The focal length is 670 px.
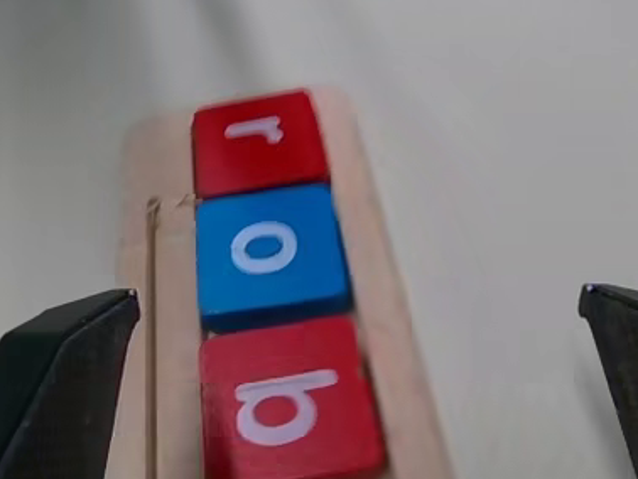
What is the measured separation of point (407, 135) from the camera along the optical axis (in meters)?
0.170

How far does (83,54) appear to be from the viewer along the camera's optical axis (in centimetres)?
20.4

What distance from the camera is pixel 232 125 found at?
0.166 metres

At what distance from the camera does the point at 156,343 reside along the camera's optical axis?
0.137 metres

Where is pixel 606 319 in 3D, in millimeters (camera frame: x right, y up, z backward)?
(42, -12, -99)

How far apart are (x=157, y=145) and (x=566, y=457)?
4.72 inches

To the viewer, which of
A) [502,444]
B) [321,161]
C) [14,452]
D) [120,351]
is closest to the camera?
[14,452]

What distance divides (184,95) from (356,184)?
0.203ft

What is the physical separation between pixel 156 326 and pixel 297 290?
3.1 centimetres

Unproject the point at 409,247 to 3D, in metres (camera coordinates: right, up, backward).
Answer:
(0.020, -0.002, -0.150)

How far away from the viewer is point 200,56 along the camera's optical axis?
197 mm

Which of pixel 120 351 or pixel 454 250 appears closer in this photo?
pixel 120 351

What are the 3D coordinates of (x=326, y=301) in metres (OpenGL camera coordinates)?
(0.002, -0.012, -0.134)

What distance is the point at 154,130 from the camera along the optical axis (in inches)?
7.00

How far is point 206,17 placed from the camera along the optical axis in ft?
0.685

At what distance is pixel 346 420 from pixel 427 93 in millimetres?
97

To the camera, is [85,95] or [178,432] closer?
[178,432]

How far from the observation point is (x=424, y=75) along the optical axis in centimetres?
18.4

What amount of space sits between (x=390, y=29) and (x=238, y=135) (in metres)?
0.064

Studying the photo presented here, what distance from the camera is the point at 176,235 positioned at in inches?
6.00

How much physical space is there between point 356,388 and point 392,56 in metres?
0.105

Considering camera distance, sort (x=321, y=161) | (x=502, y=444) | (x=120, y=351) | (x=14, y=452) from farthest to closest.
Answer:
(x=321, y=161)
(x=502, y=444)
(x=120, y=351)
(x=14, y=452)

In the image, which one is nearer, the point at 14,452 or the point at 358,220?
the point at 14,452
